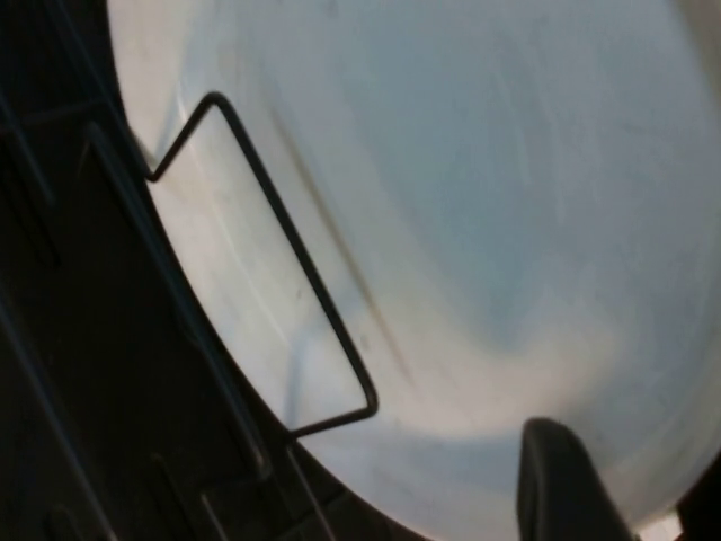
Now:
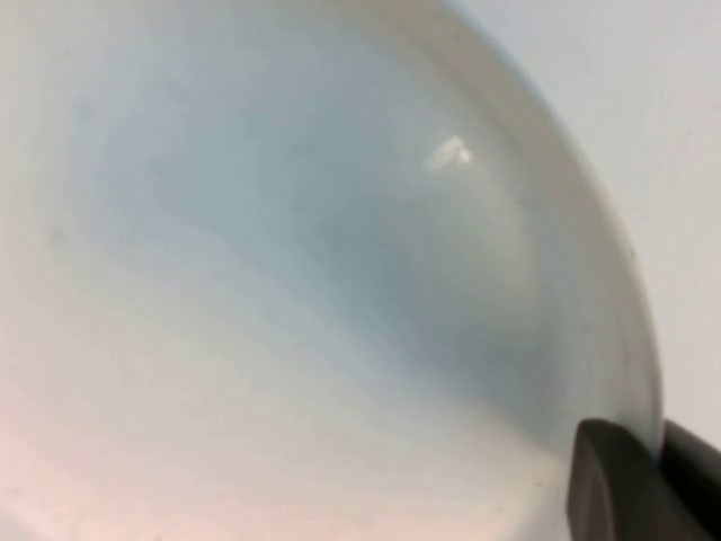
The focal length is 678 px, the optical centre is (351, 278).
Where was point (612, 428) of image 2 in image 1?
on the gripper
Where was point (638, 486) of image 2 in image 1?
on the gripper
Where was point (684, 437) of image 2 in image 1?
on the gripper
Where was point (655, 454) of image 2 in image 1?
on the gripper
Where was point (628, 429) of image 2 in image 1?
on the gripper
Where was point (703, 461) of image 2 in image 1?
on the gripper
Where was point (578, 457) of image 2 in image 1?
on the gripper
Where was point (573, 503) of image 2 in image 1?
on the gripper
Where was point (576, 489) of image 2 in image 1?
on the gripper
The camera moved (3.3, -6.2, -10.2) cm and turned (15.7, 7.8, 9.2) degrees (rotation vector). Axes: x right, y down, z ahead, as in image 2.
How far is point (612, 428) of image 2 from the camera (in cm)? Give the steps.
In image 1: it moves with the camera, so can't triangulate
Depth ~ 10.7 cm
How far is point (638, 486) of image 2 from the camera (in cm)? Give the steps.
In image 1: it moves with the camera, so can't triangulate
Depth ~ 9.0 cm
